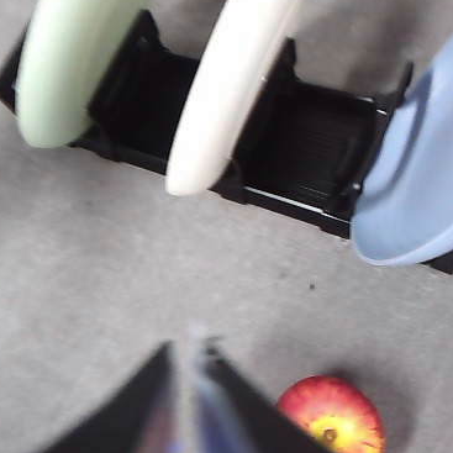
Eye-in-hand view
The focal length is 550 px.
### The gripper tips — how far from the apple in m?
0.228 metres

